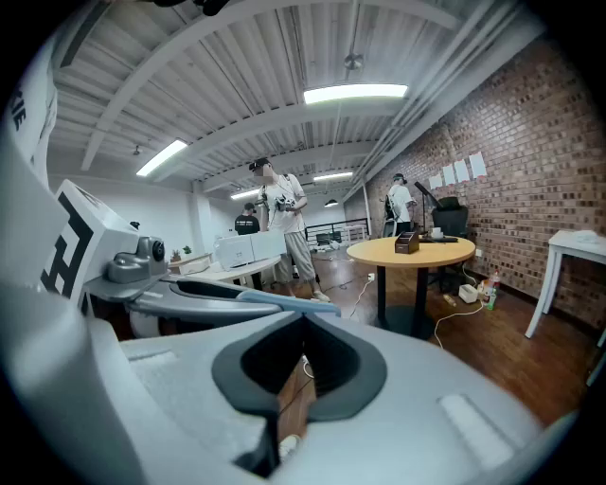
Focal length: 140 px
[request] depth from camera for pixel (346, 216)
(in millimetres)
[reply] 5217 millimetres
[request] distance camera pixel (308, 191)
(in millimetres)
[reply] 5152 millimetres
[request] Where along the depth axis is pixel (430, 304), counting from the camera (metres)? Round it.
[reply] 1.18 metres
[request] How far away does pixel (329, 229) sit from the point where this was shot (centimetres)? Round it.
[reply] 519 centimetres
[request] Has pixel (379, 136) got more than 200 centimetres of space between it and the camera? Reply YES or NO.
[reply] YES
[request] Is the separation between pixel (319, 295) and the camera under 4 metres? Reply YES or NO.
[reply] YES
